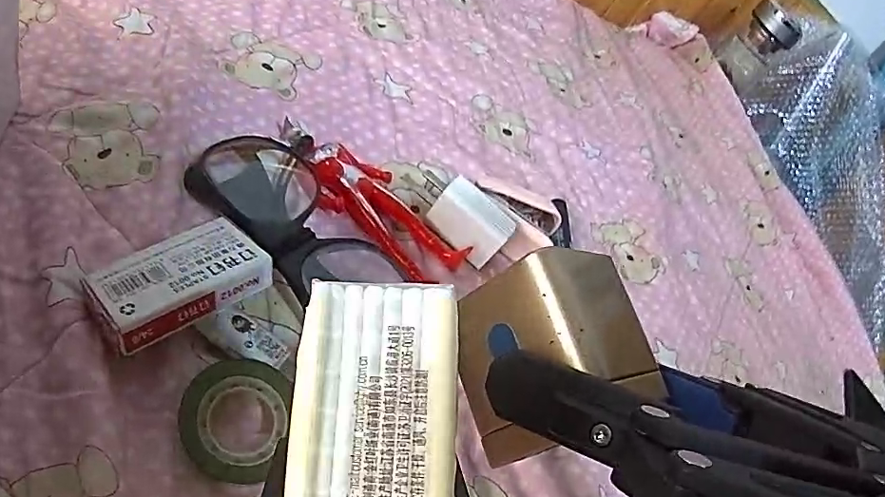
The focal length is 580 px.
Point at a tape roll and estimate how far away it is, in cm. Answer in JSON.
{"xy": [244, 383], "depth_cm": 22.1}
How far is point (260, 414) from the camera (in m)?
0.226
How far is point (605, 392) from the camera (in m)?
0.130
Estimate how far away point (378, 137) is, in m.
0.339
